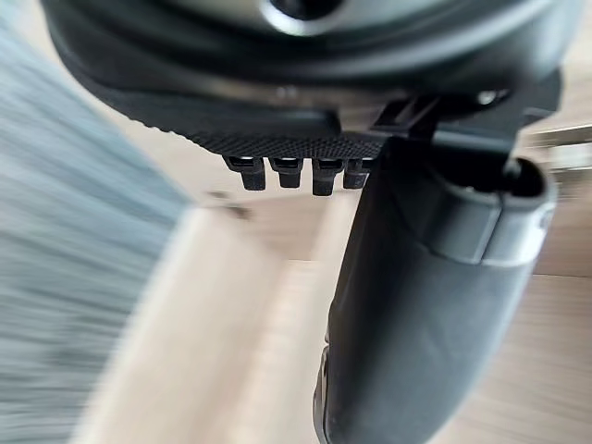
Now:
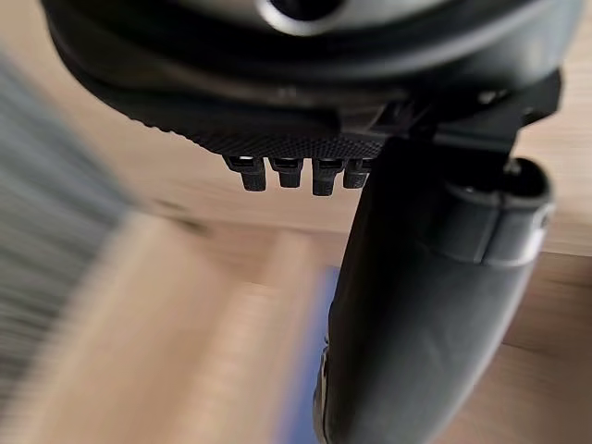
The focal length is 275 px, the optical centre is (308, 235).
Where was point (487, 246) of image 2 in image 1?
on the gripper
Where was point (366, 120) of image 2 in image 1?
on the gripper
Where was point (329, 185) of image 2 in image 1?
on the gripper
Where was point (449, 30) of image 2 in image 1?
on the gripper
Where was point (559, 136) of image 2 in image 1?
out of view
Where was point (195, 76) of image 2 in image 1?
on the gripper
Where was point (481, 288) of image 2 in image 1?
on the gripper
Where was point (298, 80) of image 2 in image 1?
on the gripper
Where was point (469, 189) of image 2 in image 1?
on the gripper
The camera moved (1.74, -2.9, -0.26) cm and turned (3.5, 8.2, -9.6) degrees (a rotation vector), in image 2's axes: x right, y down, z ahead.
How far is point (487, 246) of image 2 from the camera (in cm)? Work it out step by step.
In image 1: it moves with the camera, so can't triangulate
Depth by eye ≈ 4.2 cm
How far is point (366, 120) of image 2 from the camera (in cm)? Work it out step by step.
In image 1: it moves with the camera, so can't triangulate
Depth by eye ≈ 5.1 cm
